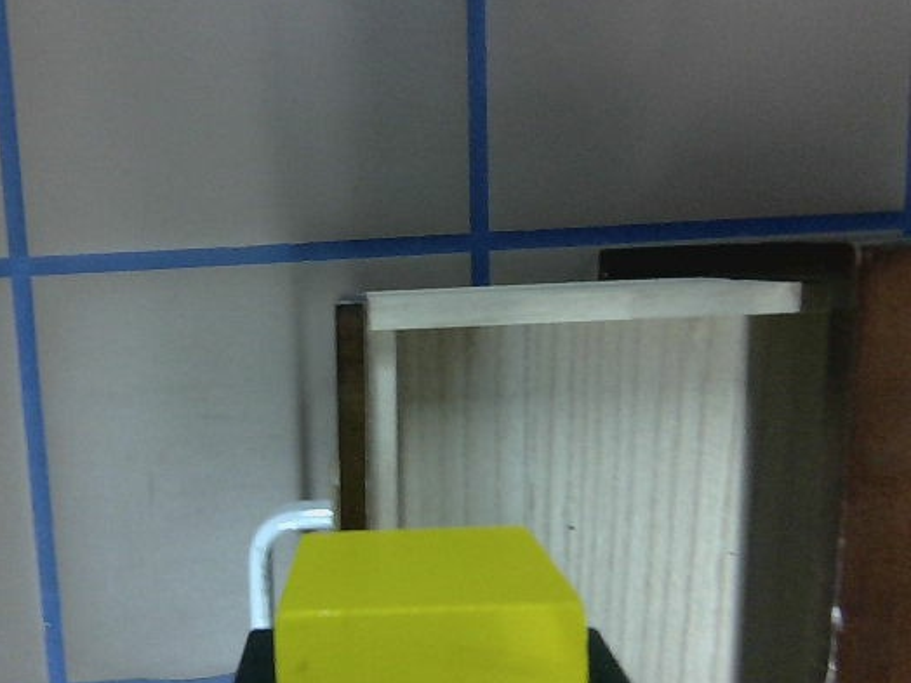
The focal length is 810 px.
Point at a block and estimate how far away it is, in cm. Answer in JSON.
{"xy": [430, 645], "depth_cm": 13.2}
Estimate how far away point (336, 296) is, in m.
0.429
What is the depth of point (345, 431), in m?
0.245
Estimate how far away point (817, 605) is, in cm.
24.9
